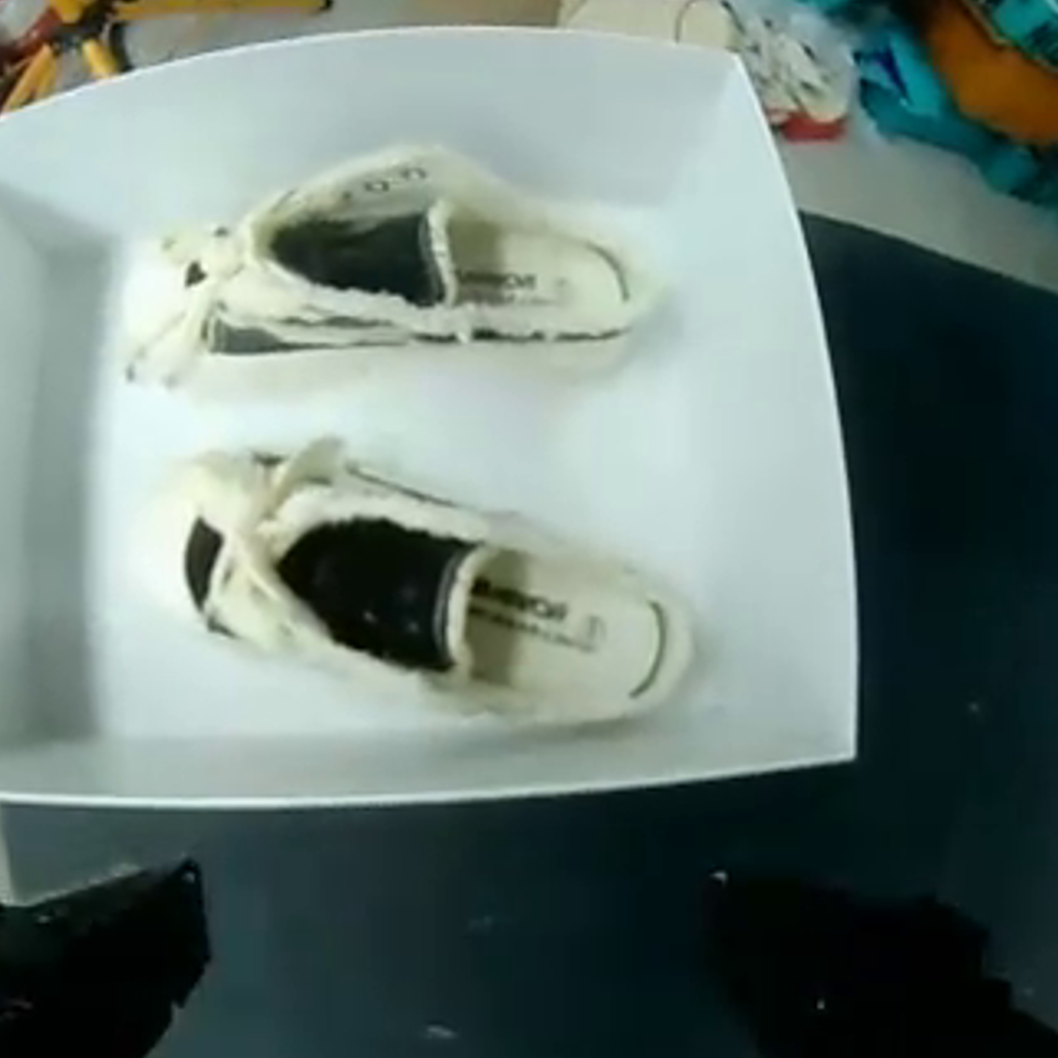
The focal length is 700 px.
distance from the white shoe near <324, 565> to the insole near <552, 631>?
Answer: 10.8 cm
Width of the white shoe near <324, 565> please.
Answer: 7.5 cm
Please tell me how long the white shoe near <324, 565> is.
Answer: 24.2 cm
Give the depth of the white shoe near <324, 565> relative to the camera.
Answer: 27.7 cm
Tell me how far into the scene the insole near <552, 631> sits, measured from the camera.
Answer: 31.7 cm
